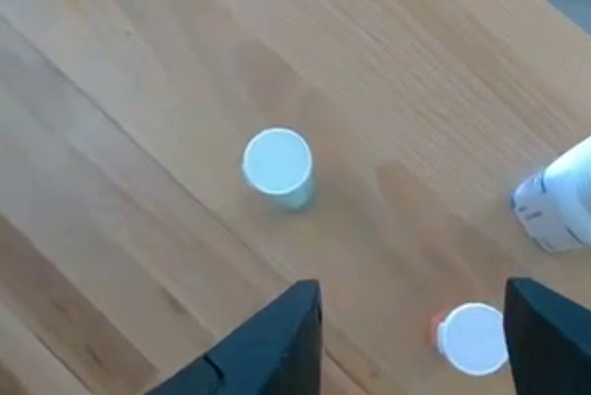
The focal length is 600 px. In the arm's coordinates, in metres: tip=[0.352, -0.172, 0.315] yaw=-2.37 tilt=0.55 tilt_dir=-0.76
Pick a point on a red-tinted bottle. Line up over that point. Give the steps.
Red-tinted bottle: pixel (472, 338)
Spot straight below the gripper: (398, 312)
Gap right in the picture: about 0.026 m
Gap up in the picture: about -0.011 m
Picture right, in the arm's axes = (cos(yaw), sin(yaw)) = (cos(-2.37), sin(-2.37)) = (-0.717, -0.697)
Picture up, in the arm's axes = (-sin(yaw), cos(yaw)) = (0.697, -0.717)
Move = gap right * picture right + gap up * picture up = 0.026 * (-0.717, -0.697) + (-0.011) * (0.697, -0.717) = (-0.026, -0.010) m
Goal = tip + move = (0.352, -0.172) + (-0.026, -0.010) = (0.326, -0.182) m
Length of the move = sqrt((-0.026)^2 + (-0.010)^2) = 0.028 m
Lined up already (within 0.02 m)? 0.028 >= 0.02, so no
